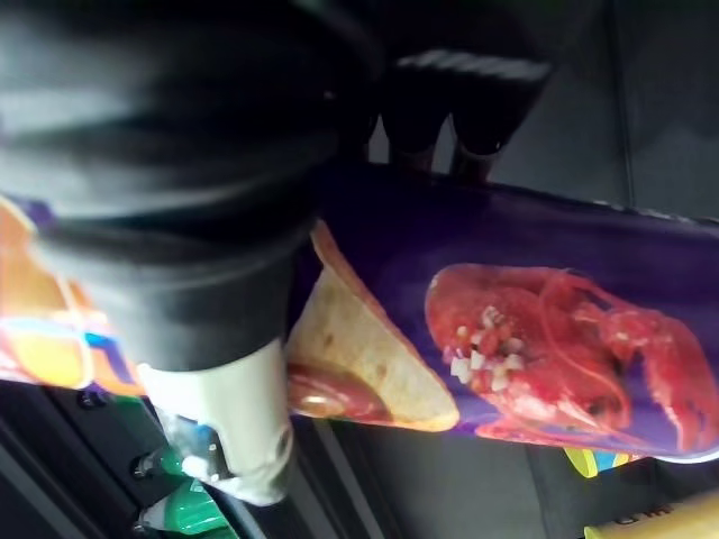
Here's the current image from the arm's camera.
distance camera pixel (693, 341)
Measure in millimetres. Number only.
80
Along the viewing direction, how far away is pixel (490, 247)? Measure in millimetres. Number only.
82
Checking: how far is pixel (554, 347) from my camera right now? Measure in millimetres. Number only.
81
What is the distance between the camera and pixel (380, 400)? Measure in millimetres. Number only.
85
I'd like the distance from the camera to pixel (693, 257). Measure in millimetres. Number only.
83
